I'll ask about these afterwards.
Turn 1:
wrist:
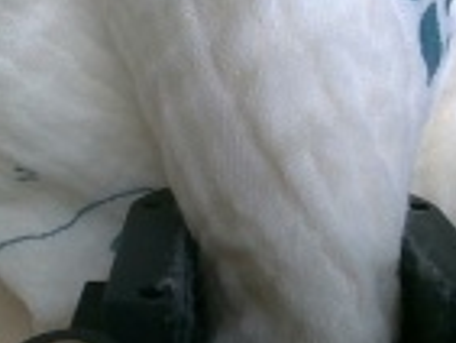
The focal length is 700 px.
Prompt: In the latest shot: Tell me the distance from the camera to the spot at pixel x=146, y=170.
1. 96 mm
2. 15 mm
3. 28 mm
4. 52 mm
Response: 1.

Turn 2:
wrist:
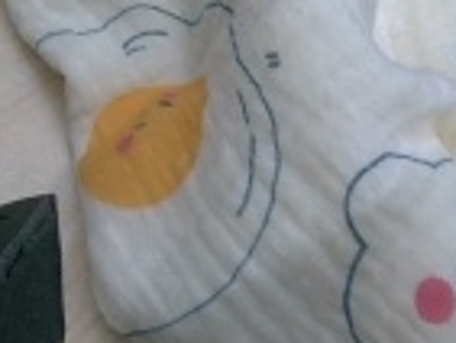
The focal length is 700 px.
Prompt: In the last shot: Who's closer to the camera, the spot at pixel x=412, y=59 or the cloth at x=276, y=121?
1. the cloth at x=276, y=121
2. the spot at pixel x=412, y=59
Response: 1.

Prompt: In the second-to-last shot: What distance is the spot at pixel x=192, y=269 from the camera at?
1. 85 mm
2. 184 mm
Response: 1.

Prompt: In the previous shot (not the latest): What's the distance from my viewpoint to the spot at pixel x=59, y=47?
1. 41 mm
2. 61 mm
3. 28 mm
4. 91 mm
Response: 4.

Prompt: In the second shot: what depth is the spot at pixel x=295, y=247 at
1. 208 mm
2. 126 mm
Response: 2.

